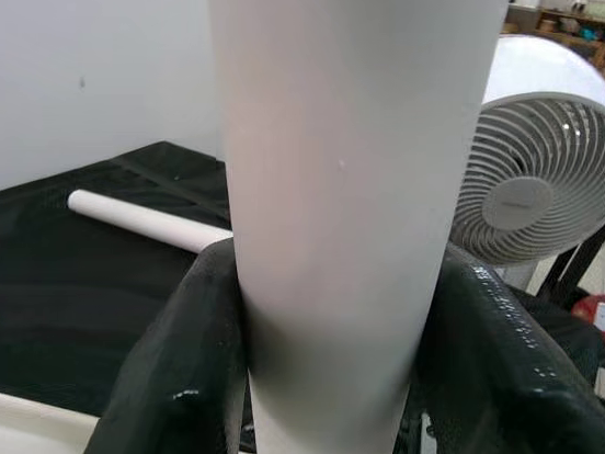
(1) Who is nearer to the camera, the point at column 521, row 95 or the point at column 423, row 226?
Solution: point at column 423, row 226
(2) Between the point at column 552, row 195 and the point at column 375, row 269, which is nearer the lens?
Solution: point at column 375, row 269
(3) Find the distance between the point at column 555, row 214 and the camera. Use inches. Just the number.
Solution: 19.7
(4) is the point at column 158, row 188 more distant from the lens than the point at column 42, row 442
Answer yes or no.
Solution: yes
